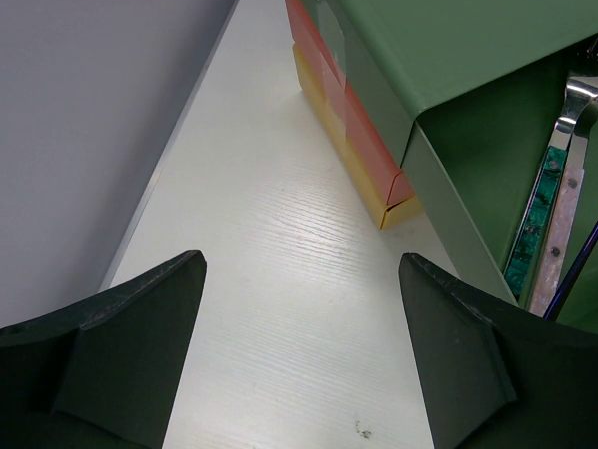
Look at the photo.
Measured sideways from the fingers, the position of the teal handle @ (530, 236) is 0.136 meters to the right.
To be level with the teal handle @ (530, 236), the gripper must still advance 0.060 meters.
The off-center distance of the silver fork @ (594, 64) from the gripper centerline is 0.186 meters to the right.
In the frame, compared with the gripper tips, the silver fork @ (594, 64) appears higher.
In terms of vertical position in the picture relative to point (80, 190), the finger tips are further down.
